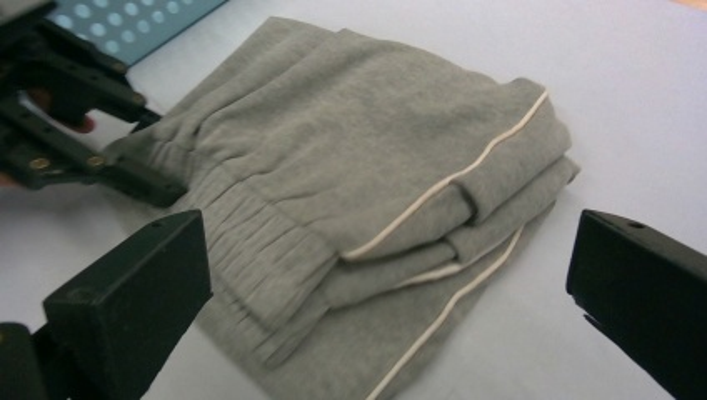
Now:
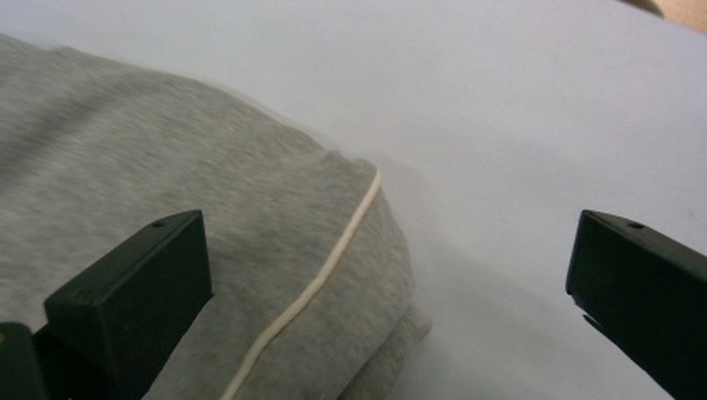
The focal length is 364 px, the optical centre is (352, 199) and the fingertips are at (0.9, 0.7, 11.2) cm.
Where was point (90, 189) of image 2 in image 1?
[348, 104]
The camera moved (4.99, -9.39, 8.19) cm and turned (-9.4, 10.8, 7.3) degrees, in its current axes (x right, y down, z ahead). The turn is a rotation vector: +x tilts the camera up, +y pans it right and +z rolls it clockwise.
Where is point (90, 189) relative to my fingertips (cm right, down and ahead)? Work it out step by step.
Match in image 1: (348, 104)
Lens distortion: small
Without the rotation = (348, 104) rotated by (9.4, -10.8, -7.3) degrees = (259, 40)
Shift in x = 259 - 90 = 169 px
Pixels from centre = 259 - 352 = -93 px
Depth = (focal length * move right - pixels from centre * move ahead) / shift = (364 * 4.99 - (-93) * 8.19) / 169 = (1816.36 - (-761.67)) / 169 = 2578.03 / 169 = 15.3 cm
Right of the camera = (x - centre x) * depth / focal length = (90 - 352) * 15.3 / 364 = -11.0 cm
Down from the camera = (y - centre y) * depth / focal length = (189 - 199) * 15.3 / 364 = -0.4 cm
From the fingertips = (right, down, depth) - fingertips = (-11.0, -0.4, 15.3) - (0.9, 0.7, 11.2) = (-11.9, -1.1, 4.1) cm
Would closing now pinch that exact spot? no
